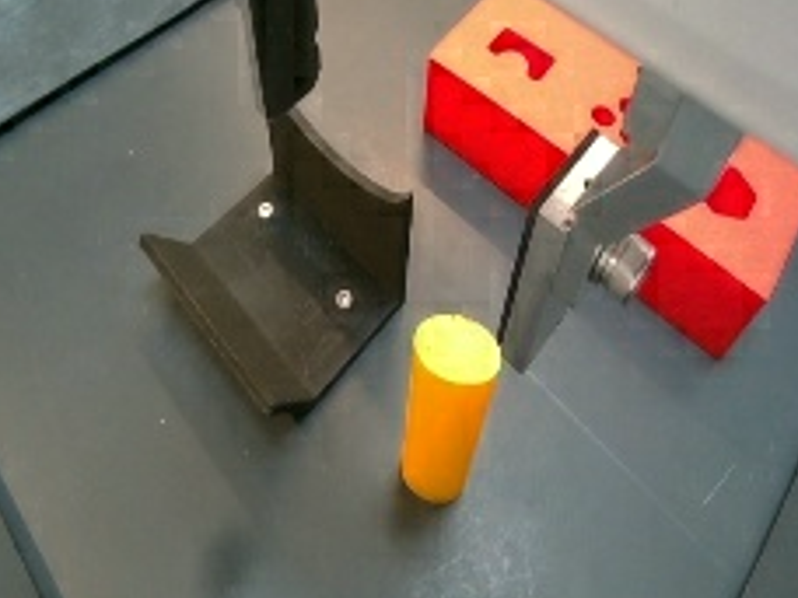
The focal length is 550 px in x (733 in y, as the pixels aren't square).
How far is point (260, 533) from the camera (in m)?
0.28
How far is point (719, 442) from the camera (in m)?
0.31
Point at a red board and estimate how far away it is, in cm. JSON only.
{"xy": [516, 85], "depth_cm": 35.7}
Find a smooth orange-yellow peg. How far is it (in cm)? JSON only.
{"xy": [456, 365], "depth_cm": 21.1}
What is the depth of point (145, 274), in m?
0.35
